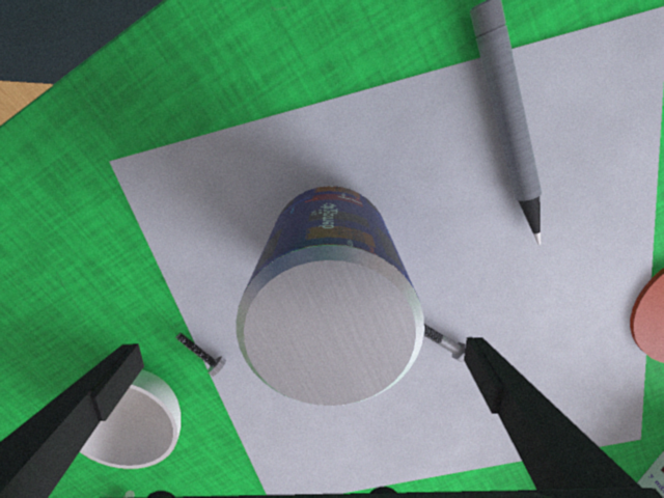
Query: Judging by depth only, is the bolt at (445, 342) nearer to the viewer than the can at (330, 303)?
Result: Nope.
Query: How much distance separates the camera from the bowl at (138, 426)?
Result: 0.293 metres.
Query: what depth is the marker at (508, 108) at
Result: 0.202 metres.
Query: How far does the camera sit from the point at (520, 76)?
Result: 0.209 metres.
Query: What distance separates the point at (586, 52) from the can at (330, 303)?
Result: 0.203 metres.
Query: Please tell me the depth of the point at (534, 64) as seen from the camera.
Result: 0.207 metres.
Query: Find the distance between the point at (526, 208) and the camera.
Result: 0.226 metres.
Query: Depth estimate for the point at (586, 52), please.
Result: 0.205 metres.
